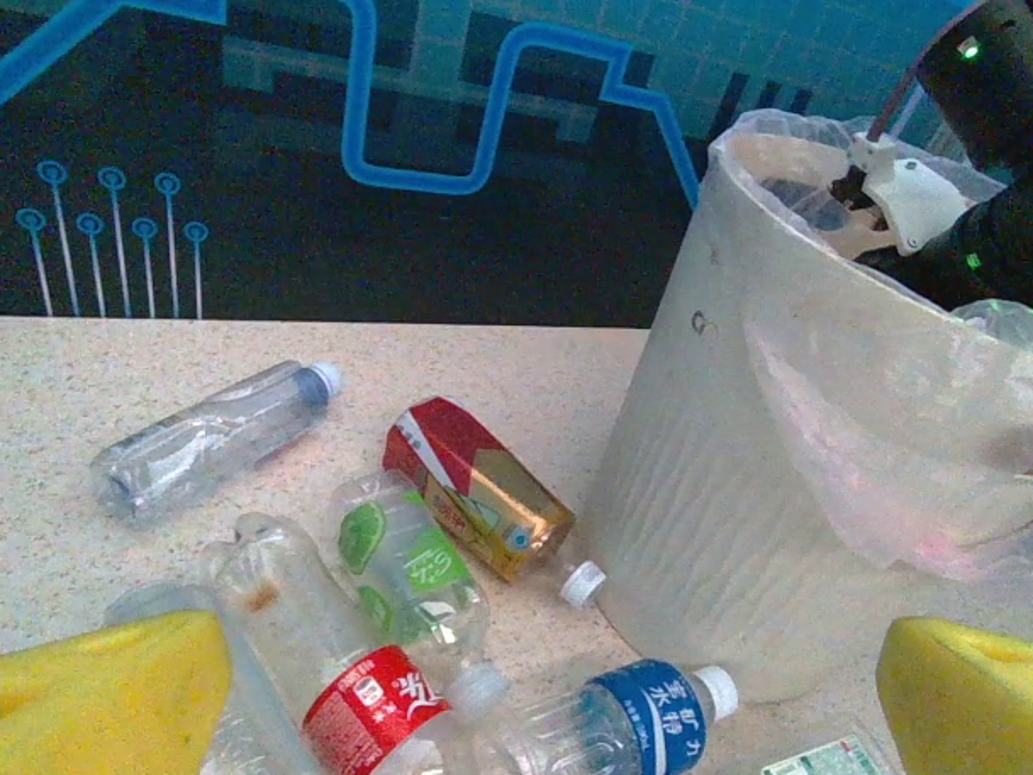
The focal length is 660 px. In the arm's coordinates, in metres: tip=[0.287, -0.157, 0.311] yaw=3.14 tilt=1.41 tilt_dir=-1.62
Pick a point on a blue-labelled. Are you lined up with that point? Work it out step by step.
Blue-labelled: pixel (653, 721)
Spot straight below the gripper: below the image
Offset right in the image ~ 0.129 m
Offset up in the image ~ 0.125 m
Image right, in the arm's axes = (cos(yaw), sin(yaw)) = (cos(3.14), sin(3.14)) = (-1.000, 0.002)
Image up, in the arm's axes = (-sin(yaw), cos(yaw)) = (-0.002, -1.000)
Move = offset right * image right + offset up * image up = 0.129 * (-1.000, 0.002) + 0.125 * (-0.002, -1.000) = (-0.129, -0.125) m
Target = tip + move = (0.287, -0.157) + (-0.129, -0.125) = (0.158, -0.282) m
Distance to move = sqrt((-0.129)**2 + (-0.125)**2) = 0.180 m
Lined up (within 0.02 m)? 0.180 >= 0.02, so no
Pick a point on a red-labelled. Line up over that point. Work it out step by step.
Red-labelled: pixel (382, 713)
Spot straight below the gripper: below the image
Offset right in the image ~ -0.012 m
Offset up in the image ~ 0.108 m
Image right, in the arm's axes = (cos(yaw), sin(yaw)) = (cos(3.14), sin(3.14)) = (-1.000, 0.002)
Image up, in the arm's axes = (-sin(yaw), cos(yaw)) = (-0.002, -1.000)
Move = offset right * image right + offset up * image up = -0.012 * (-1.000, 0.002) + 0.108 * (-0.002, -1.000) = (0.012, -0.108) m
Target = tip + move = (0.287, -0.157) + (0.012, -0.108) = (0.299, -0.265) m
Distance to move = sqrt(0.012**2 + (-0.108)**2) = 0.109 m
Lined up to begin with (within 0.02 m)? 0.109 >= 0.02, so no
